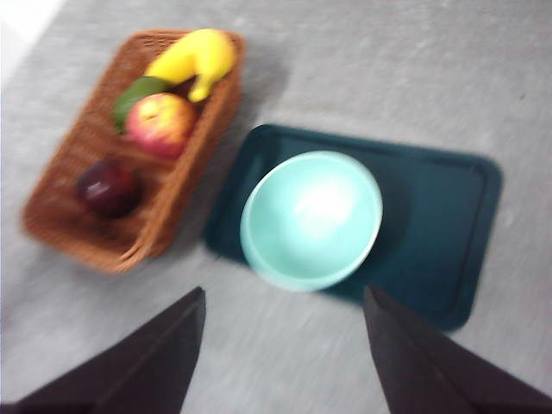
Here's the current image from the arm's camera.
> Is the yellow banana inside a full-height crop that spans from the image's left edge to the gripper?
yes
> Would a small rightward shift of the gripper, as seen by the wrist camera, take it away from or toward the yellow banana?
away from
> Is a small leftward camera yaw a good way to centre the red-yellow apple?
yes
> From the camera's view, which side of the gripper is the dark maroon plum on, right or left?
left
